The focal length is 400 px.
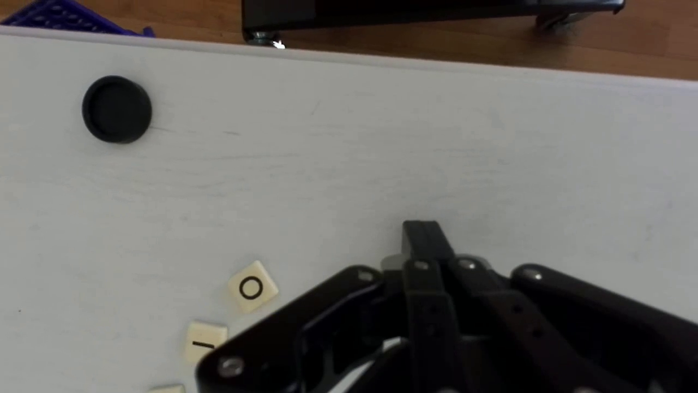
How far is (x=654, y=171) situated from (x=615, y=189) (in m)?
0.016

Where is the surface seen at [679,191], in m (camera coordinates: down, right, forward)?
(-0.003, 0.132, 0.161)

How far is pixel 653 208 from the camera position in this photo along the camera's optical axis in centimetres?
16.3

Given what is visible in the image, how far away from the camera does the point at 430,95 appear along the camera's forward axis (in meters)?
0.172

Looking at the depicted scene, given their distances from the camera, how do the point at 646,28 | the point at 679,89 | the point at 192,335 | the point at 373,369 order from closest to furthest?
the point at 373,369 → the point at 679,89 → the point at 192,335 → the point at 646,28

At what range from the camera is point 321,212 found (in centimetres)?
18.2

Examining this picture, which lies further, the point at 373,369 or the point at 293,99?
the point at 293,99

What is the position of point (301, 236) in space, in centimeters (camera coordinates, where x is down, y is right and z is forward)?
(1.7, -2.3, 18.4)

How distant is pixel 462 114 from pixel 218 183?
0.115m

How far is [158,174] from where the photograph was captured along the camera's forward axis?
0.627 feet

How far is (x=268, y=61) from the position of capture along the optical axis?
0.181 m

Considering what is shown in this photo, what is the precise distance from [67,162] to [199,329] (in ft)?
0.345

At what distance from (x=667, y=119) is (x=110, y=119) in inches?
9.53

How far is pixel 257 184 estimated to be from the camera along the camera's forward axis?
0.607 ft

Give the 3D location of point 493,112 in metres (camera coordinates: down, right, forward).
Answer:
(-0.037, 0.060, 0.169)

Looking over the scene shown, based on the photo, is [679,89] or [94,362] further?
[94,362]

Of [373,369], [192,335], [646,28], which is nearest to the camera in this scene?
[373,369]

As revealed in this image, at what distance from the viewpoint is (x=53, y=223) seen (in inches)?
7.88

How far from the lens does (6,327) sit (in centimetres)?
20.7

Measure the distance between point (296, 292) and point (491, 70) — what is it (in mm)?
130

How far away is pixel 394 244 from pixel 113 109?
0.478ft

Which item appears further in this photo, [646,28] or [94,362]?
[646,28]

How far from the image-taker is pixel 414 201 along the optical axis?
0.176 meters
